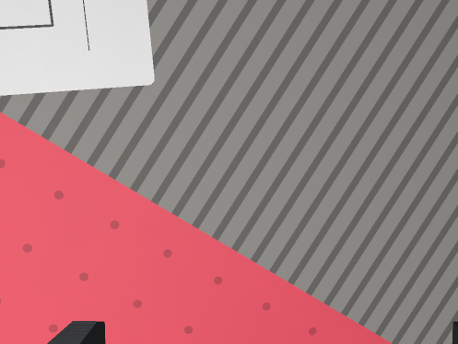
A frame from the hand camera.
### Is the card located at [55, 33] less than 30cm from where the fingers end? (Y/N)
Y.

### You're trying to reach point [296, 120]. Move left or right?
Pretty sure it's right.

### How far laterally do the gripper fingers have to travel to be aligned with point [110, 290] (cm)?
8.0cm to the left to line up with point [110, 290].

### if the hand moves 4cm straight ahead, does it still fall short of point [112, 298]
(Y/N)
Y.

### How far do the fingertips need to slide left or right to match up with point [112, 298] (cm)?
Best guess: 7.9cm to the left.

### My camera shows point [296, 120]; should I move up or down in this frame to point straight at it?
Up, in the camera frame.

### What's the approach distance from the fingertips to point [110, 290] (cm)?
Roughly 10.1cm ahead of the tips.

